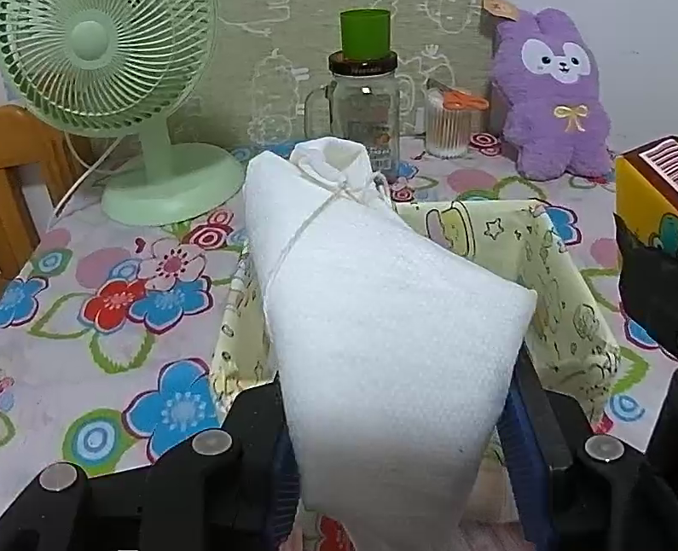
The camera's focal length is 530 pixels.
Tell me how far into the scene the white cloth pouch at [380, 313] sits, measured from the camera. Answer in a sentence.

From where the picture was taken, the white cloth pouch at [380, 313] is about 9.7 cm away.

Estimate the camera's range to the green lid at [367, 36]. Answer in a sentence.

The camera is separated from the green lid at [367, 36] by 48.2 cm.

What distance separates point [362, 217] from the camera? Answer in a sentence.

In this image, the depth of point [362, 217] is roughly 11.1 cm.

How far does the camera sit from the cotton-swab holder at [450, 121]? Answer in a sentence.

Relative to the camera, the cotton-swab holder at [450, 121] sits at a depth of 58.9 cm.

What depth would a depth sensor at the camera report for the flowered tablecloth at [90, 339]? Answer in a sentence.

The camera depth at the flowered tablecloth at [90, 339] is 39.9 cm.

The green desk fan at [107, 57]: less than 60 cm from camera?

yep

Which is nearer to us in this shot, point [647, 182] or the pale yellow fabric basket at [577, 295]? Answer in a sentence.

Of point [647, 182] and the pale yellow fabric basket at [577, 295], the one in front from the camera's view is point [647, 182].

